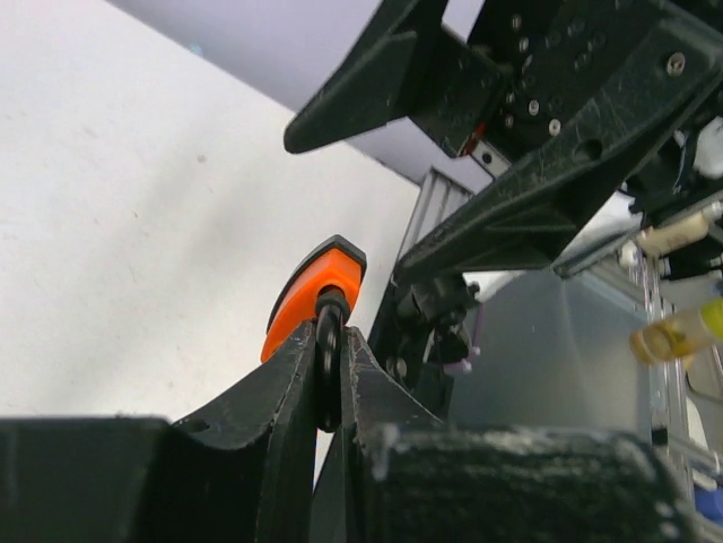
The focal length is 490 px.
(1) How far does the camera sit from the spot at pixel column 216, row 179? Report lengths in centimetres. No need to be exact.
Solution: Approx. 68 centimetres.
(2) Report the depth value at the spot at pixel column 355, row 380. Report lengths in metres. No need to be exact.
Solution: Approx. 0.10 metres.
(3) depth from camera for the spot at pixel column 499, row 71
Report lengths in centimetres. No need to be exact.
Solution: Approx. 21 centimetres.
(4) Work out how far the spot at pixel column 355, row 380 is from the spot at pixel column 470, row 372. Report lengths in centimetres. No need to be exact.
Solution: Approx. 64 centimetres.
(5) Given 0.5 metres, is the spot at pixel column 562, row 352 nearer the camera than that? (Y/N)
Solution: N.
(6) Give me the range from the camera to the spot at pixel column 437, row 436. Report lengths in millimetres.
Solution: Approx. 33 millimetres.
